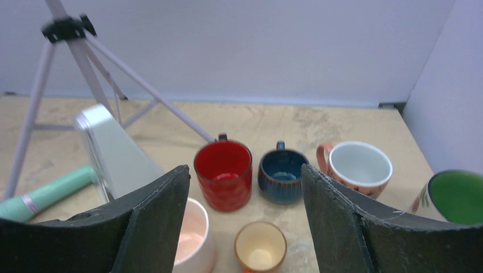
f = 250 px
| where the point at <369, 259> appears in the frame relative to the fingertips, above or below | below |
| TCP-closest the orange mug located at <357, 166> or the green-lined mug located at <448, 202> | the orange mug |
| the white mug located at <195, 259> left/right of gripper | left |
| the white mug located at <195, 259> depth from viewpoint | 27.0 cm |
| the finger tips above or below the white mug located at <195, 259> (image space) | above |
